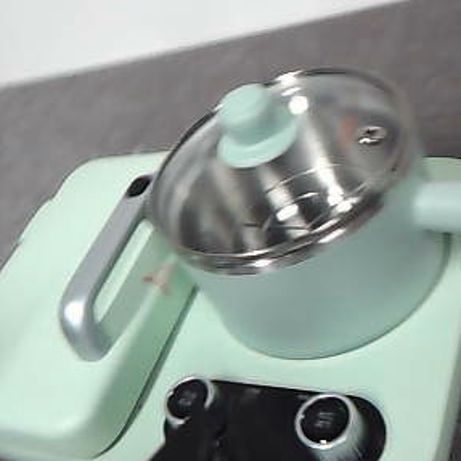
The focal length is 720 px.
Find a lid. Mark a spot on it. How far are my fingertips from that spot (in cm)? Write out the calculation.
Where the fingertips would meet: at (222, 428), depth: about 12.3 cm
Lid: at (288, 167), depth: about 39.7 cm
Forward = object depth - fingertip depth = 39.7 - 12.3 = 27.4 cm
Right of the fingertips: about 3.8 cm
Down from the fingertips: about -7.7 cm
Straight-line distance = sqrt(forward^2 + right^2 + down^2) = sqrt(27.4^2 + 3.8^2 + (-7.7)^2) = 28.7 cm
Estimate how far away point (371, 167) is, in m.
0.370
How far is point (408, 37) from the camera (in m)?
0.701
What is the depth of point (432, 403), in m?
0.367
